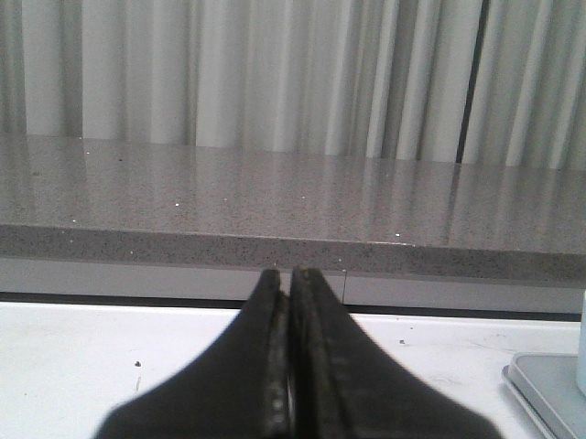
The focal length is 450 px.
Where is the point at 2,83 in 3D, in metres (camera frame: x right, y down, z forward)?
(-0.694, -0.275, 1.077)

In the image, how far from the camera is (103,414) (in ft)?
1.217

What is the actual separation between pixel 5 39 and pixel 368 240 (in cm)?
100.8

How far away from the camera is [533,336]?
1.779ft

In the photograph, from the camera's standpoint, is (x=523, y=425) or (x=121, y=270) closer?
(x=523, y=425)

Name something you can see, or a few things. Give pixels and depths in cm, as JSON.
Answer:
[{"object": "scale", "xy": [545, 389], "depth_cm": 38.5}]

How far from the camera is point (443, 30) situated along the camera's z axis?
43.87 inches

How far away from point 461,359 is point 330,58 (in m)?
0.806

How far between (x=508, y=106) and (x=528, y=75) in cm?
8.5

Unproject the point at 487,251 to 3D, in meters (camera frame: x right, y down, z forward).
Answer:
(0.233, 0.064, 0.544)

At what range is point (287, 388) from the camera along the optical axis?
7.8 cm

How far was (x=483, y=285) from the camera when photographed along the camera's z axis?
1.849ft

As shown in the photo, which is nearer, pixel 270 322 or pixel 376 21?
pixel 270 322

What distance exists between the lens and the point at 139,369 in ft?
1.405

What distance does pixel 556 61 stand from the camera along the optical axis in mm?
1135

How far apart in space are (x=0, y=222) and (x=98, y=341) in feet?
0.601

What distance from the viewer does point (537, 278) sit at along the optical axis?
0.561m

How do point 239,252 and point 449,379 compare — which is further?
point 239,252
